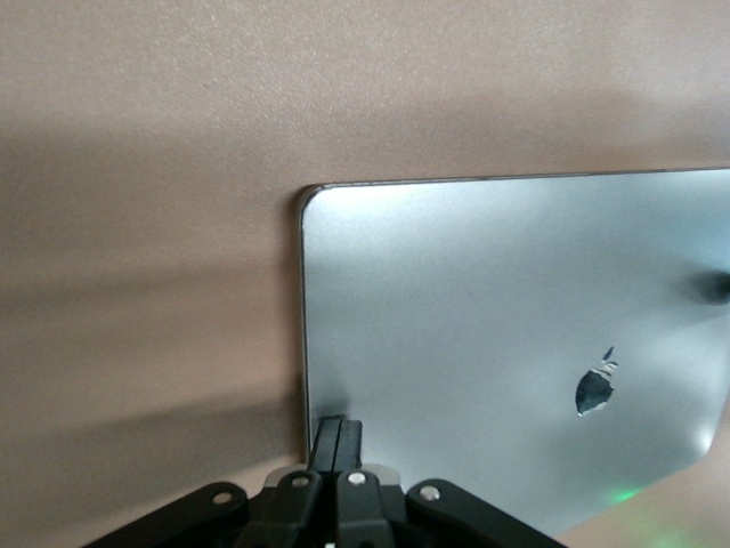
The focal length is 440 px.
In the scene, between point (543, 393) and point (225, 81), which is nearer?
point (225, 81)

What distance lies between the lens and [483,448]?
8.26 inches

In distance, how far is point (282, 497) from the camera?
0.110 m

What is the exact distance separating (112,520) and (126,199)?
0.350ft

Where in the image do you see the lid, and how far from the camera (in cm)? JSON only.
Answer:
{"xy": [491, 297], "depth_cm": 18.2}

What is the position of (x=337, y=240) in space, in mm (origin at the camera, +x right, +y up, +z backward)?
(-10, 13, -144)

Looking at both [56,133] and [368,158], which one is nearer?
[56,133]

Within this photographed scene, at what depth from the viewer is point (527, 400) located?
213mm

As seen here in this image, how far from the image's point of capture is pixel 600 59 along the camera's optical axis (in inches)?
6.87

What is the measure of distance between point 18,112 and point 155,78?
0.032 m

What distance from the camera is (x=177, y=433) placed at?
0.478 ft

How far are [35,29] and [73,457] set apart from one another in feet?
0.383

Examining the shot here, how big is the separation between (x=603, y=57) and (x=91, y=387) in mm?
218

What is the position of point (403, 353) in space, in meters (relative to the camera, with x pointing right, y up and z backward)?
(0.013, -0.029, -0.171)

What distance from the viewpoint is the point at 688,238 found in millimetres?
231

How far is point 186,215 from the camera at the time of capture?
0.126 metres

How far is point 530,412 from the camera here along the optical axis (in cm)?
21.8

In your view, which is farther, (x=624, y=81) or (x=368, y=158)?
(x=624, y=81)
